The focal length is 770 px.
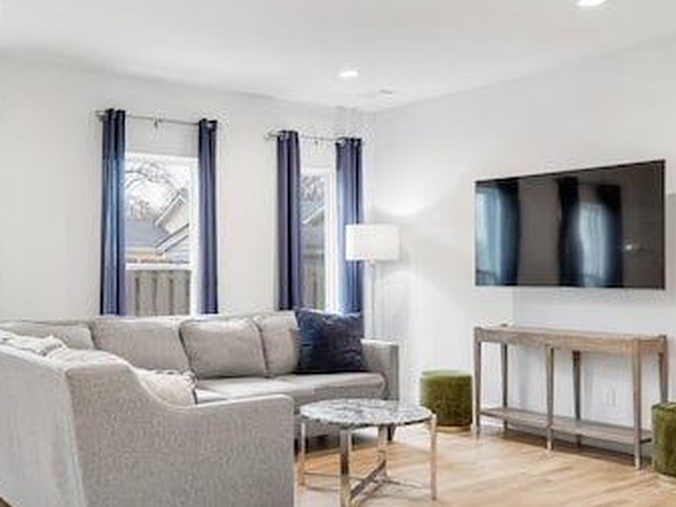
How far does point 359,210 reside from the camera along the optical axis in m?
7.15

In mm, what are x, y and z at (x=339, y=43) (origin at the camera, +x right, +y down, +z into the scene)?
(-3, -1382, 5134)

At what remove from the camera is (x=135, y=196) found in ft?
19.8

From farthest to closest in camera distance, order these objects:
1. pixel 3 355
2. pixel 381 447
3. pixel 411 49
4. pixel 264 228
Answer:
1. pixel 264 228
2. pixel 411 49
3. pixel 381 447
4. pixel 3 355

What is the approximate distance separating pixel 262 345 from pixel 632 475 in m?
2.60

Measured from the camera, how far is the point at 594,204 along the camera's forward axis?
18.1 feet

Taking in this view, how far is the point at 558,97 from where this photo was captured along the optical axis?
6.01 metres

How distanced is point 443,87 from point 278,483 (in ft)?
13.8

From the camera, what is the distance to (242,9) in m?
4.39

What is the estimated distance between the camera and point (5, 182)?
5.16m

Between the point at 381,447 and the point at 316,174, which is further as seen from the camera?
the point at 316,174

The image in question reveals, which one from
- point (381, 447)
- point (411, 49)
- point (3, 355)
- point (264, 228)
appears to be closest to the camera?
point (3, 355)

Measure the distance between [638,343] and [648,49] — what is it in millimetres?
1964

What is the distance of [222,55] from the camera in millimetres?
5298

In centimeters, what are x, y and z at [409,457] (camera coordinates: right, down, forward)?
(47, 136, 522)

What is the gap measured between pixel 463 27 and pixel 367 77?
1.30 metres

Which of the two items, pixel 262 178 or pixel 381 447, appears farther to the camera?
pixel 262 178

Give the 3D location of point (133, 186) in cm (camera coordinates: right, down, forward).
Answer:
(-163, -54, 602)

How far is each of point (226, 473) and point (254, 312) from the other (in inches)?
131

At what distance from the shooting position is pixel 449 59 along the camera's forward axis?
222 inches

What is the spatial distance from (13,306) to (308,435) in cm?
228

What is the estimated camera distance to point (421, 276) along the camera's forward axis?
6968 millimetres
